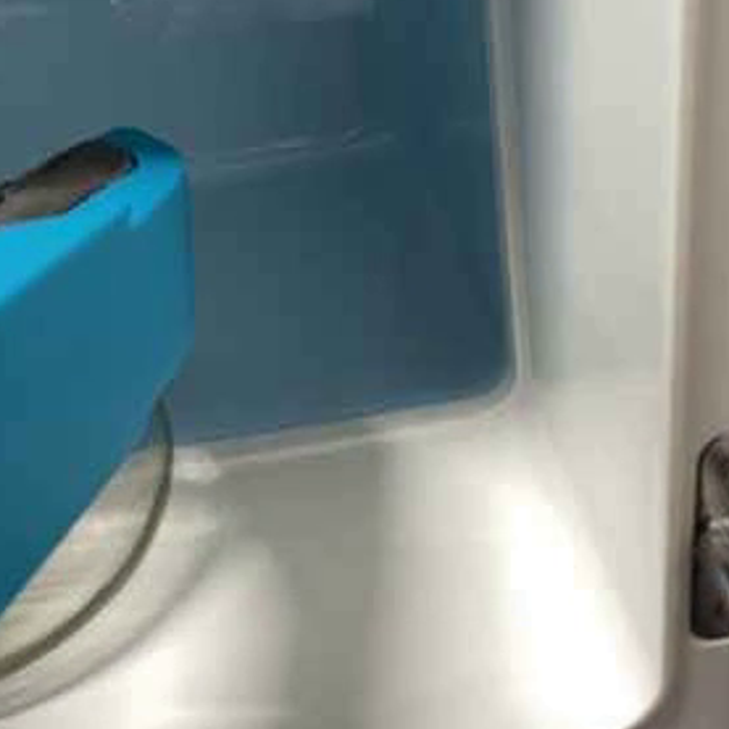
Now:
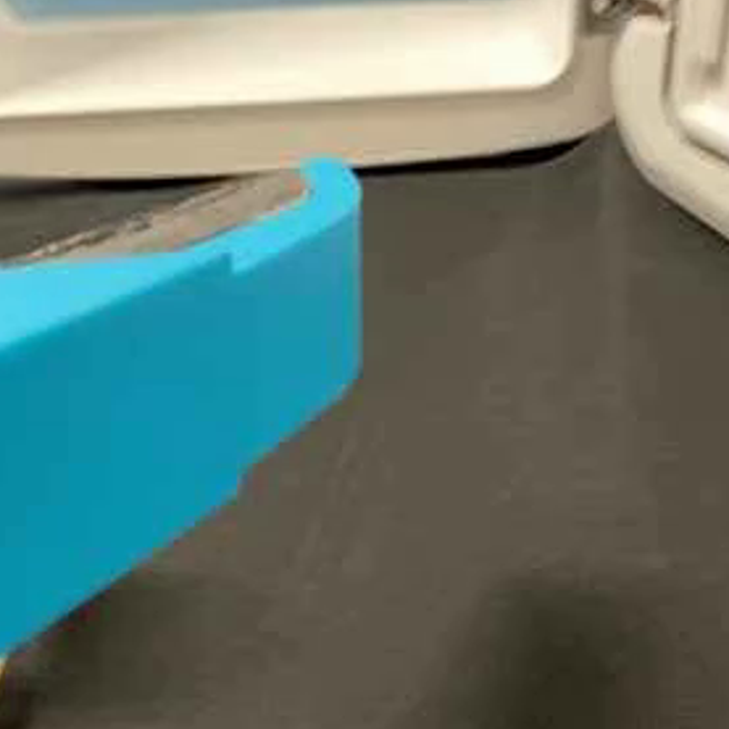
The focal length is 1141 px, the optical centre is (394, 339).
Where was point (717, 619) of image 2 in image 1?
out of view
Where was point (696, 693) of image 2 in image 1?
out of view
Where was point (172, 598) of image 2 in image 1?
out of view
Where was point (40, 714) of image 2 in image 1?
out of view
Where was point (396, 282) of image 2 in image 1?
out of view
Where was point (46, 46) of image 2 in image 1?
out of view
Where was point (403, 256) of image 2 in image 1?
out of view
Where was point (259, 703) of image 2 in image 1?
out of view
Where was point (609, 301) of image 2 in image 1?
out of view
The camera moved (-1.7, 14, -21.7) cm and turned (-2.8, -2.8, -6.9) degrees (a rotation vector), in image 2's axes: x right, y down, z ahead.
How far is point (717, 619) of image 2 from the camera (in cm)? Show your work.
In image 1: out of view, so can't triangulate
Depth ≈ 23.2 cm
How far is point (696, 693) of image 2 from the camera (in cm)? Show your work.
In image 1: out of view, so can't triangulate
Depth ≈ 21.8 cm
